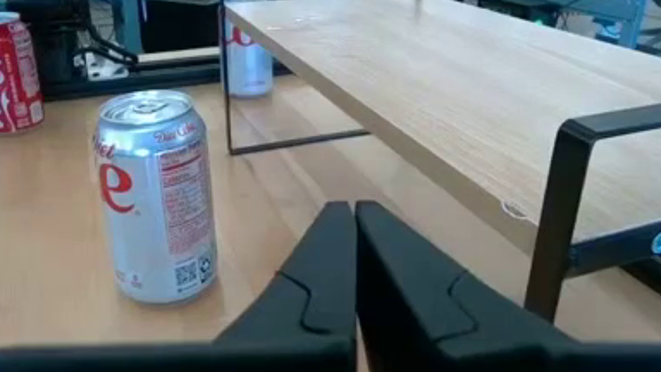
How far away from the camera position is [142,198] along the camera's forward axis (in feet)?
0.997

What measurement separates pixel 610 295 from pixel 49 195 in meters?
0.435

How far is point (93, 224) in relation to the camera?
42.9 centimetres

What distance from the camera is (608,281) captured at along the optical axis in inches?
15.05

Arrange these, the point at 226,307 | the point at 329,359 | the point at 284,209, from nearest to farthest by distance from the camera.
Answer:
the point at 329,359
the point at 226,307
the point at 284,209

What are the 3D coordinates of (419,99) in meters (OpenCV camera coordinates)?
(0.041, -0.041, 0.262)

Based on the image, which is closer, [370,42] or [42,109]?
[370,42]

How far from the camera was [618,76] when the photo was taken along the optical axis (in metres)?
0.293

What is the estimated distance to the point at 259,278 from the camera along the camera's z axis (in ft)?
1.238

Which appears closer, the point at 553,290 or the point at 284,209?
the point at 553,290

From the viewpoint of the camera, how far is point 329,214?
0.102 meters

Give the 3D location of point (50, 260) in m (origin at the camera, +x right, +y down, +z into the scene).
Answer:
(-0.198, 0.053, 0.386)

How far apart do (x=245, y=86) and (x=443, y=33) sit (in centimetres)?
36.8

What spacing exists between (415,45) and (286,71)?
0.470 m

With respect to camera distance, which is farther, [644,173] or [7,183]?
[7,183]

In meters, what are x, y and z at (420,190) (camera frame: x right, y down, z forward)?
(0.077, 0.003, 0.491)

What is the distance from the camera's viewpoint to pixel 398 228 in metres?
0.095

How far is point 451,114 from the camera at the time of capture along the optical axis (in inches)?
9.56

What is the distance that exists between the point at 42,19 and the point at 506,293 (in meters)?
0.590

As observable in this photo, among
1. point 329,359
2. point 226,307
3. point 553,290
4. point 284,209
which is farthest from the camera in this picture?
point 284,209

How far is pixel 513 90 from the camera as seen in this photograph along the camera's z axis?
27.1 cm

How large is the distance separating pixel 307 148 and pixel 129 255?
0.890ft

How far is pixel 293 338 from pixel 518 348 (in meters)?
0.023
